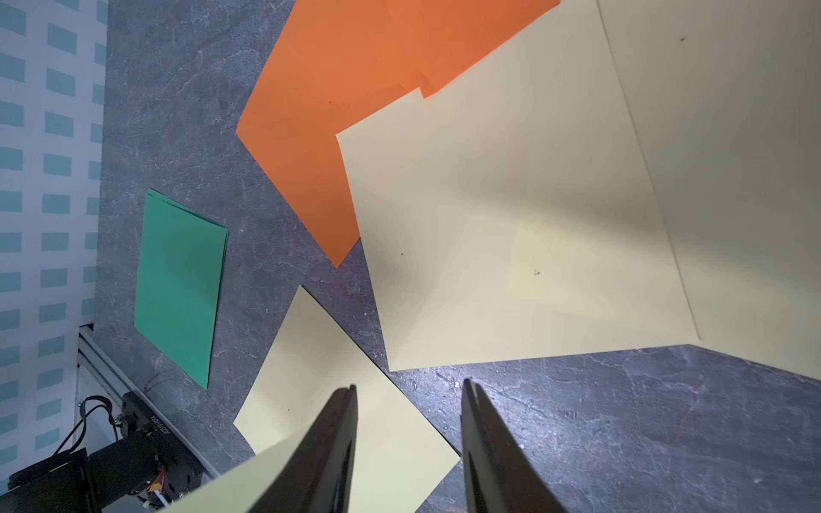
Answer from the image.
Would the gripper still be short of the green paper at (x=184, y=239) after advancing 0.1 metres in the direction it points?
yes
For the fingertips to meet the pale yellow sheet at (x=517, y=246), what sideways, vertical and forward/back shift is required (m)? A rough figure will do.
0.07 metres to the right, 0.01 metres up, 0.11 metres forward
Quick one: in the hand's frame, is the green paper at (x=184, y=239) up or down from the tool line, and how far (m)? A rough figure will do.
0.06 metres down
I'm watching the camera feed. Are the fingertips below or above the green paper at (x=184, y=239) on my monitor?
below
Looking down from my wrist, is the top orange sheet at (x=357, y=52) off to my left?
yes
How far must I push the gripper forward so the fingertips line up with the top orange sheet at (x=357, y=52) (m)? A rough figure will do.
0.22 metres
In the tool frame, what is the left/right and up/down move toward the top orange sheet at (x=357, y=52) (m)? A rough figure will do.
0.04 metres to the left, 0.12 metres up
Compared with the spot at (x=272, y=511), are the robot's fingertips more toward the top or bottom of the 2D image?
top
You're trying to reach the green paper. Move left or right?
left
